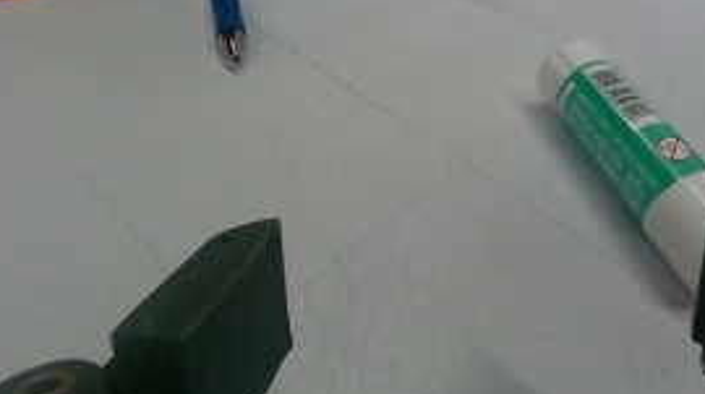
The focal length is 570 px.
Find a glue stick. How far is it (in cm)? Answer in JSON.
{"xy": [674, 191], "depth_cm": 15.4}
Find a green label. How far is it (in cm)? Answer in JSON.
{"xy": [643, 155], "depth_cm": 16.3}
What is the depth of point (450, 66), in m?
0.228
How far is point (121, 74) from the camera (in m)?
0.218
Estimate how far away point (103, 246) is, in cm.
16.4
